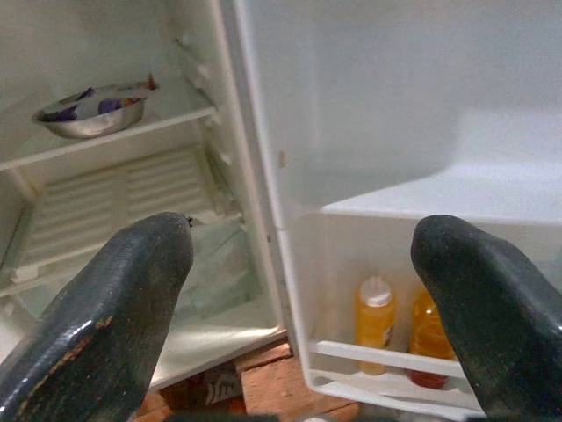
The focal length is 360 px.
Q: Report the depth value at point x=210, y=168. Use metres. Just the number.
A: 0.678
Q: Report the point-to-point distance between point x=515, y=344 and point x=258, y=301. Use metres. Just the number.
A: 0.665
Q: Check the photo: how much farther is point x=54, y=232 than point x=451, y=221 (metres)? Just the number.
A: 0.493
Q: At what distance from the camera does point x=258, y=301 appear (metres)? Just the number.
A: 0.705
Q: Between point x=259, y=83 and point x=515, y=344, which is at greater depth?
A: point x=259, y=83
